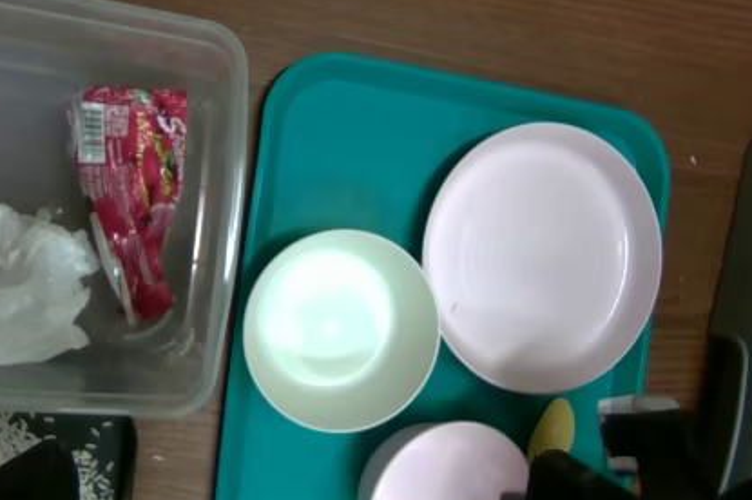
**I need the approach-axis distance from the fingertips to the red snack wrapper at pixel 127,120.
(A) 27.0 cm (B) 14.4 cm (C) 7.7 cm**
(A)

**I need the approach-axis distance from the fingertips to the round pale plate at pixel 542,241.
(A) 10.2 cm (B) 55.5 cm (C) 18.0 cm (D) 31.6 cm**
(D)

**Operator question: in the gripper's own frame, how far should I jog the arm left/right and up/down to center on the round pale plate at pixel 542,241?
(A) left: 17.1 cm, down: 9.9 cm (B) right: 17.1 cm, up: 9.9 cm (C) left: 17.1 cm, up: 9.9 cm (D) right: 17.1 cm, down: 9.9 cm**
(D)

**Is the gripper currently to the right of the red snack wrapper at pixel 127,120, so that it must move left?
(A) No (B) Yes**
(B)

